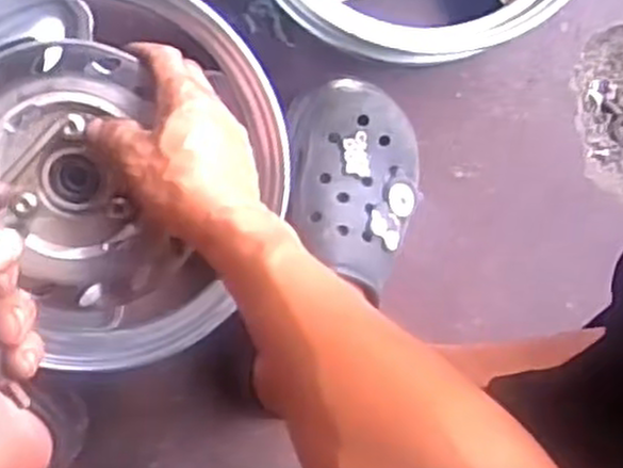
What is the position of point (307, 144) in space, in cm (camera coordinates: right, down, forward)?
(-0.3, -6.0, 55.2)

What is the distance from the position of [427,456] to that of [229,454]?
1.206 ft

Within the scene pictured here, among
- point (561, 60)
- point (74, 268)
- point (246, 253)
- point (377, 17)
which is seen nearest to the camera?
point (246, 253)

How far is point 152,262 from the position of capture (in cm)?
51.4

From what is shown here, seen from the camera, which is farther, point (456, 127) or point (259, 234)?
point (456, 127)

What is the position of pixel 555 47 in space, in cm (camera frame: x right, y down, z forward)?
(19.0, -14.5, 63.4)

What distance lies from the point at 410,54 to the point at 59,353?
31.8 cm

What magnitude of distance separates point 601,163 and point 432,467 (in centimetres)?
41.4

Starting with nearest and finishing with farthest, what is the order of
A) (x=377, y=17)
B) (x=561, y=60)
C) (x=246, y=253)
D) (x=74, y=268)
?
(x=246, y=253), (x=74, y=268), (x=377, y=17), (x=561, y=60)

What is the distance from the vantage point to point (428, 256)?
0.63 m

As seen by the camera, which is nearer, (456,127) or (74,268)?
(74,268)

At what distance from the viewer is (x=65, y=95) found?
500 mm

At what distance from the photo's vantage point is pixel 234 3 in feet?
1.96

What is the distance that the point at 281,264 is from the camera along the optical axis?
1.296ft

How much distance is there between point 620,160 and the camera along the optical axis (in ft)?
2.10

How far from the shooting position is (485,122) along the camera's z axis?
2.062ft

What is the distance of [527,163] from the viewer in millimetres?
636

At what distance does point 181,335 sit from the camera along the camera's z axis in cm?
56.0

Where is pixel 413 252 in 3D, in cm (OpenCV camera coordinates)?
(7.9, 1.4, 63.2)

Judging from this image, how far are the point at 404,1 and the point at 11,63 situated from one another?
266 mm

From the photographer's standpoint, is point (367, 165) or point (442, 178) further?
point (442, 178)

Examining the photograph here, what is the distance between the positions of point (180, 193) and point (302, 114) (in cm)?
14.6

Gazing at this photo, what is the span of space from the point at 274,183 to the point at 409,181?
94 mm
